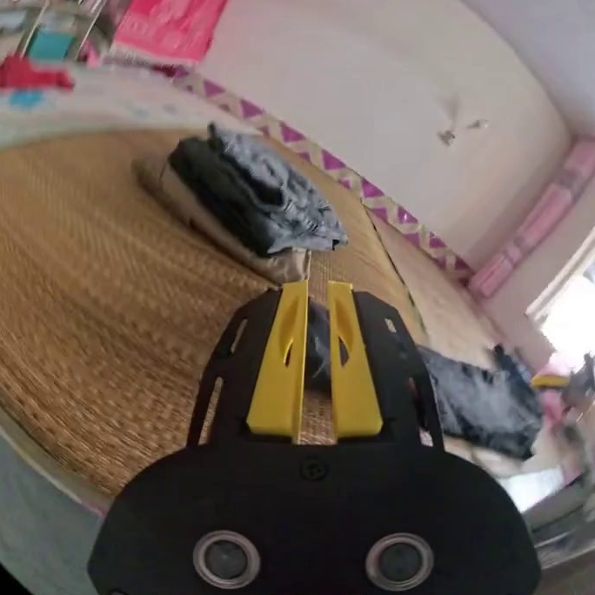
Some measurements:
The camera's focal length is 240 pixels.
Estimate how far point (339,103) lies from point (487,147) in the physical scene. Somewhere around 206.5 cm.
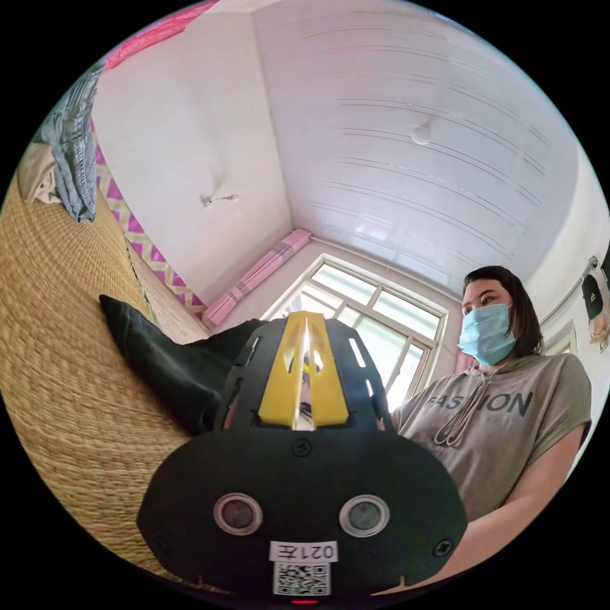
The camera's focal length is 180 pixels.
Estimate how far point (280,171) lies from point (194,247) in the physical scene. Somewhere around 237.6 cm.
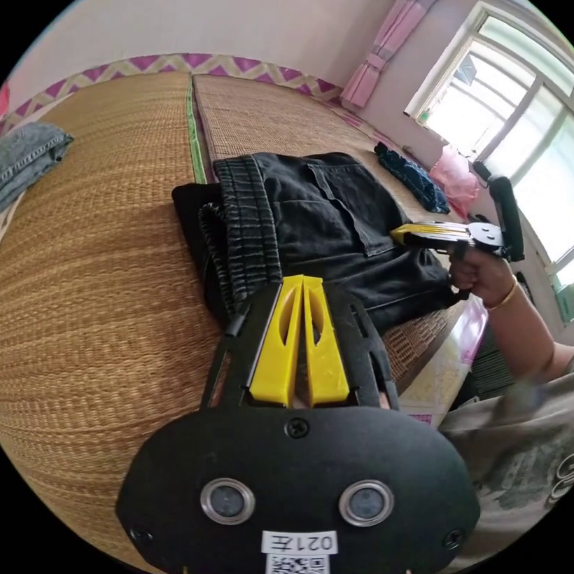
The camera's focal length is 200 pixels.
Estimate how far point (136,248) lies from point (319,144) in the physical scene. Somewhere around 84.8 cm.
